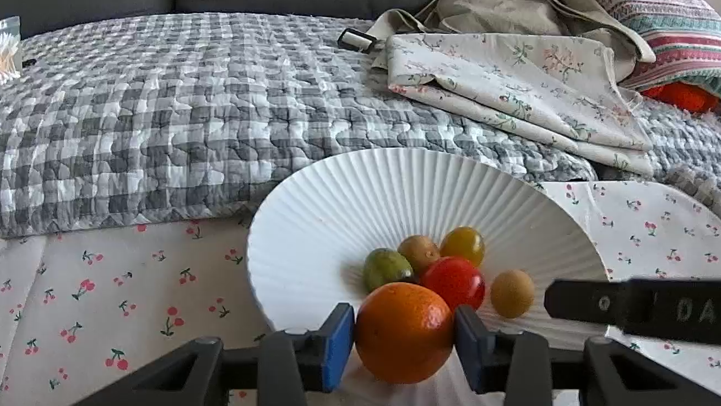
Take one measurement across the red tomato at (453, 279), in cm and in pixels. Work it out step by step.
Actual size ≈ 3.6 cm
Opposite edges: (433, 263), (481, 303)
Size in the image = √((481 - 433)² + (303 - 263)²) = 62 px
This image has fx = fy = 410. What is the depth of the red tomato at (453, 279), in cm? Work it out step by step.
Distance = focal length · actual size / size in the image = 410 · 3.6 / 62 = 23.8 cm
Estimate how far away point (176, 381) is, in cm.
7.8
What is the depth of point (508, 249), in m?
0.28
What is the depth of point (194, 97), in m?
0.29
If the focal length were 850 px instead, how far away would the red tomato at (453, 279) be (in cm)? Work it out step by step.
Distance = focal length · actual size / size in the image = 850 · 3.6 / 62 = 49.4 cm
